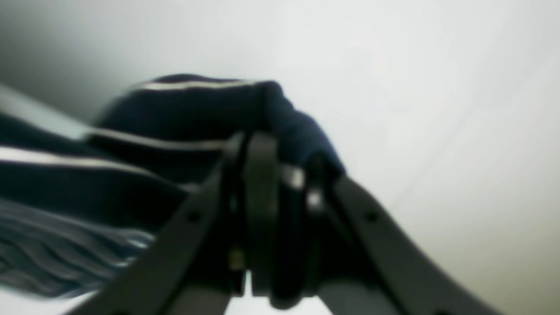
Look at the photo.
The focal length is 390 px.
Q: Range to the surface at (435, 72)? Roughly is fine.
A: Around 54 centimetres.
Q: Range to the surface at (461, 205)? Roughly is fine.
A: Around 69 centimetres.
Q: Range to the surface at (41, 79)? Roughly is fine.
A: Around 61 centimetres.
